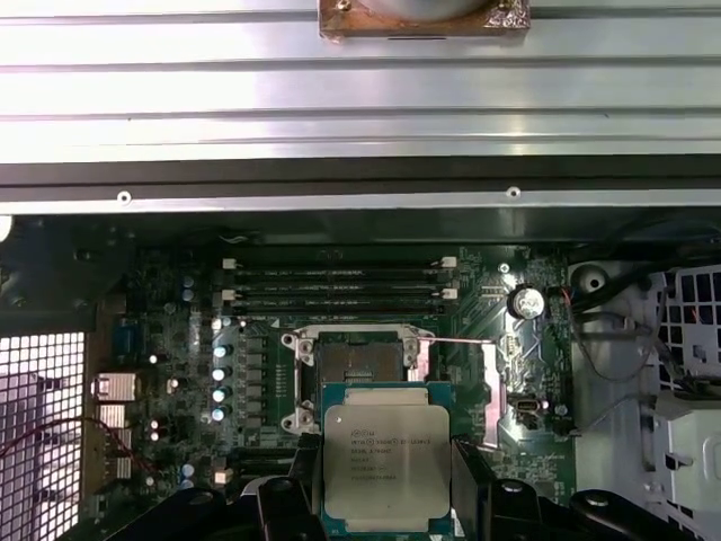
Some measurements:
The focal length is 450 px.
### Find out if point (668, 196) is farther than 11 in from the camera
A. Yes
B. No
B. No

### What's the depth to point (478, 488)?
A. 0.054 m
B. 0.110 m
B. 0.110 m

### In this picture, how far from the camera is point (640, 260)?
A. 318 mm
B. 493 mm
A. 318 mm

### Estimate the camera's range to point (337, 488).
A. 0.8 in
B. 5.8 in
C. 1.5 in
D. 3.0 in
B. 5.8 in

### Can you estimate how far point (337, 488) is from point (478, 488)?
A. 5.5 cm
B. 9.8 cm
A. 5.5 cm

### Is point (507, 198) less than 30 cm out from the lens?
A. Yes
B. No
A. Yes

